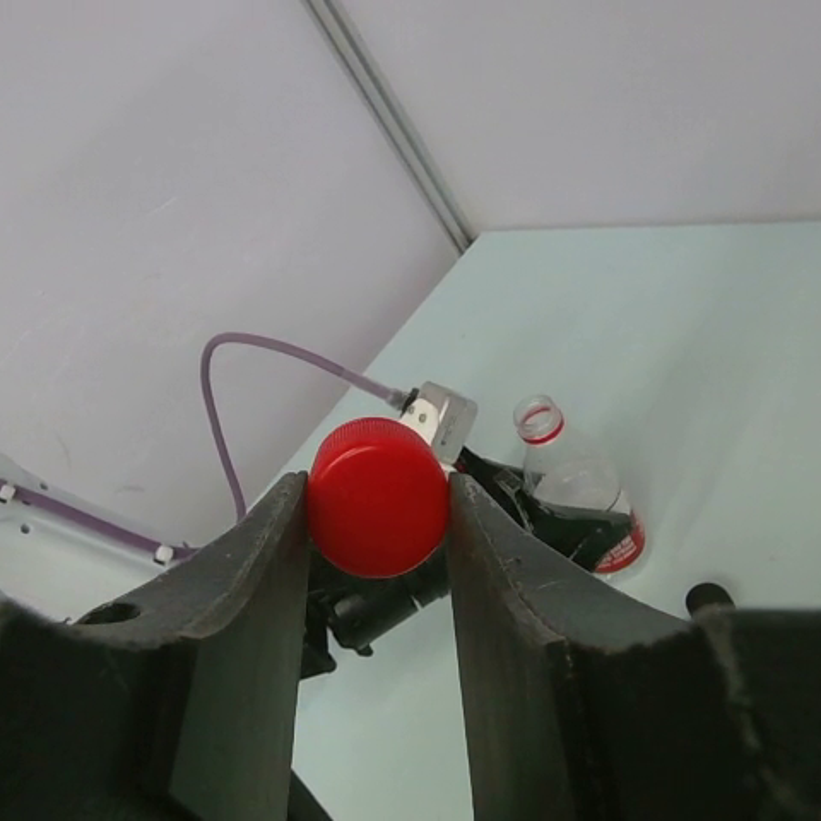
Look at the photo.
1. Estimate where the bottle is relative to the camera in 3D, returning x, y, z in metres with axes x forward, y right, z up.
0.455, 0.126, -0.038
